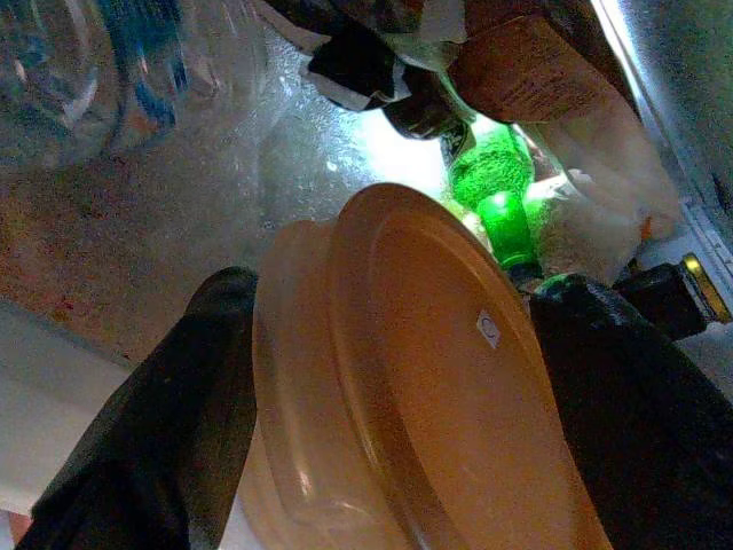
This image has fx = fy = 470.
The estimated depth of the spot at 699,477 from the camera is 2.2 in.
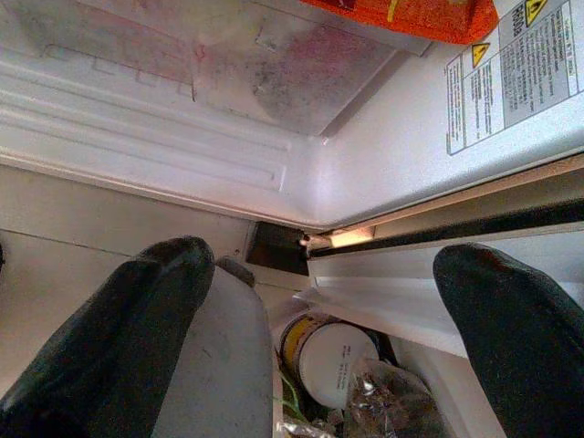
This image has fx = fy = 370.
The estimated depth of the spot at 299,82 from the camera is 11.7 in.
